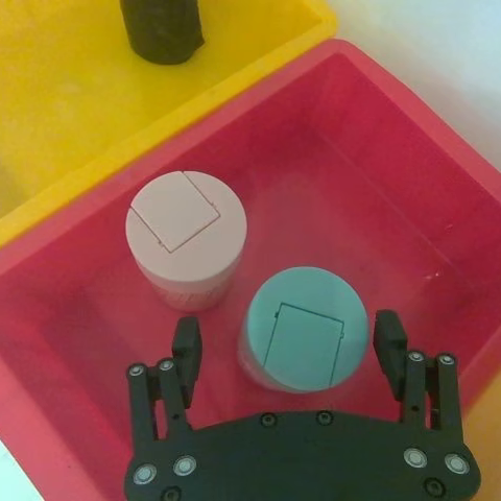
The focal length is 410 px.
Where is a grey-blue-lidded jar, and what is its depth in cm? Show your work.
Pixel: (305, 331)
Endpoints: (304, 267), (304, 391)
Size in the image = 391 - 267 = 124 px
Actual size ≈ 5.0 cm
Distance from the camera = focal length × actual size / size in the image = 410 × 5.0 / 124 = 16.5 cm
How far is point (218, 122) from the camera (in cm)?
20.4
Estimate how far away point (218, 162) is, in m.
0.230
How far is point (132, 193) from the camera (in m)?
0.190
